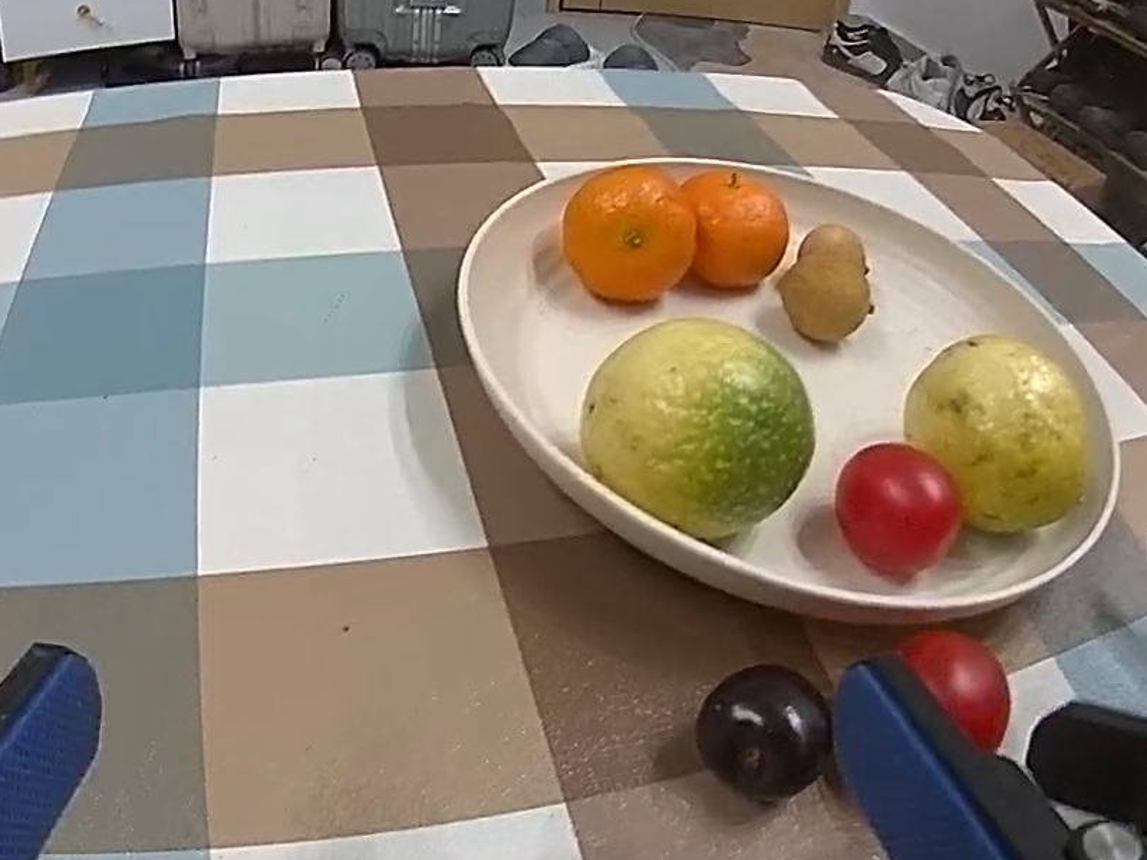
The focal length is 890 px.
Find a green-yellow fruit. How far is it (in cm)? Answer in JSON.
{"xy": [701, 428], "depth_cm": 21.0}
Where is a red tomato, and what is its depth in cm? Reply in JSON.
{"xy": [892, 500], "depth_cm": 22.2}
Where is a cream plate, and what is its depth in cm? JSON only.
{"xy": [533, 325], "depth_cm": 31.2}
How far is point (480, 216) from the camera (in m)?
0.381
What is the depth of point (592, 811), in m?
0.183
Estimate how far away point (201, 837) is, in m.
0.171
